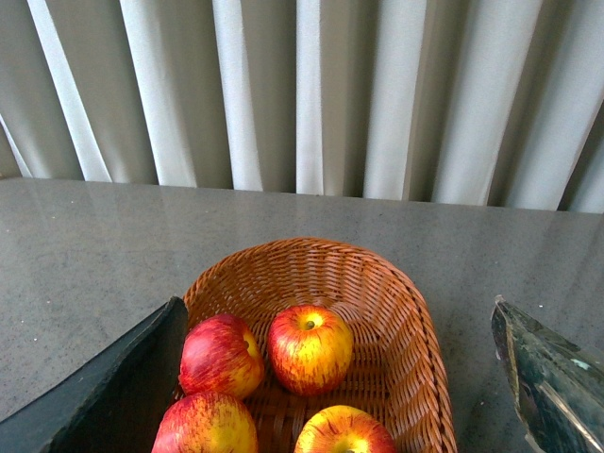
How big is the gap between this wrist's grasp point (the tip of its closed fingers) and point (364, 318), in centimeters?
31.4

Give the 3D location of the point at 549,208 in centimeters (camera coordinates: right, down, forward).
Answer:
(43.3, -4.2, 65.1)

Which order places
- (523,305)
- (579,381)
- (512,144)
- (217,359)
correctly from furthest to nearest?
1. (512,144)
2. (523,305)
3. (217,359)
4. (579,381)

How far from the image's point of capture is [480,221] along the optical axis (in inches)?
24.36

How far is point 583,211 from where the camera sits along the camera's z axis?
652 millimetres

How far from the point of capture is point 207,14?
1.941ft

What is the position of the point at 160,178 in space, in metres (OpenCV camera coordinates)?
(-0.273, -0.104, 0.731)

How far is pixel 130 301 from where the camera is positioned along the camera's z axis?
1.490 feet

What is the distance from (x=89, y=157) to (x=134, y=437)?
0.780 m

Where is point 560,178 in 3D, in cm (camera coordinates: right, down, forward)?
(42.8, -8.9, 61.8)

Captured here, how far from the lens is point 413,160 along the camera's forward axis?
25.15 inches

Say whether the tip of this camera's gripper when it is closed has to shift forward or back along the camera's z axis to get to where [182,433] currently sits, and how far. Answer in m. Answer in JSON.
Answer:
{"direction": "forward", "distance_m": 0.121}

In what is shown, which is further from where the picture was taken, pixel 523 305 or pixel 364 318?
pixel 523 305

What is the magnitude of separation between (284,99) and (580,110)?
1.480 ft

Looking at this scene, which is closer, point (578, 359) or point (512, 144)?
point (578, 359)

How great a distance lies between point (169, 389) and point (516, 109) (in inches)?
25.54

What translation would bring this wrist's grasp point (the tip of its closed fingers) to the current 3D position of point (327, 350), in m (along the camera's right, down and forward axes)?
(0.012, 0.069, 0.187)

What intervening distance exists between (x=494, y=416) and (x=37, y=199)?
78.7 cm

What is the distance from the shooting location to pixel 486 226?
1.972 ft

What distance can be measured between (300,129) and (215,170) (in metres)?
0.206

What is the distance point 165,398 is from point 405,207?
0.615 metres

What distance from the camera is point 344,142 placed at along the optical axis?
0.640 metres

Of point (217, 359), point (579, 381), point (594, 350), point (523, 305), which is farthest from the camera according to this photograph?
point (523, 305)

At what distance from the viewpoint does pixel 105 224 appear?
614 mm

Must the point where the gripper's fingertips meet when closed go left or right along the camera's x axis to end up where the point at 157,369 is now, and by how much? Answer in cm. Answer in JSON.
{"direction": "left", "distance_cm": 4.1}

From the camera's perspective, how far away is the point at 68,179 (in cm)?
76.9

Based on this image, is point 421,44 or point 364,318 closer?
point 364,318
